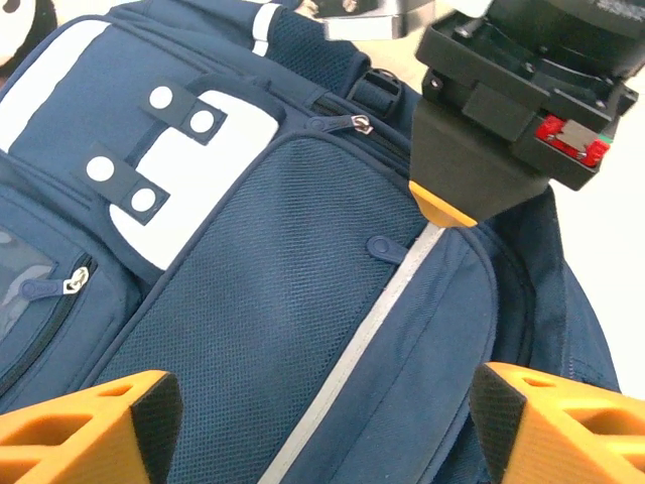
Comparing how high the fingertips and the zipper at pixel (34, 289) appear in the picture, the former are lower.
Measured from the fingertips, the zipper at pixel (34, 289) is 21.6 centimetres away.
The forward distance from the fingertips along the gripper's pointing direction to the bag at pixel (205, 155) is 16.8 centimetres.
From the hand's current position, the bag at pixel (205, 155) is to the left.
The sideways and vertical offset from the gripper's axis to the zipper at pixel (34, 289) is 16.9 centimetres left and 5.5 centimetres down.
